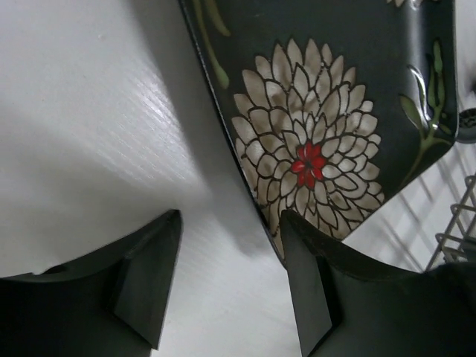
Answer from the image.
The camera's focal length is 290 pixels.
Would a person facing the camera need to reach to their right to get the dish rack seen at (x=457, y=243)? No
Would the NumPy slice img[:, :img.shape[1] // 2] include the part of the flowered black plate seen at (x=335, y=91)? No
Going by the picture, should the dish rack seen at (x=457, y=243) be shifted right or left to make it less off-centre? Left
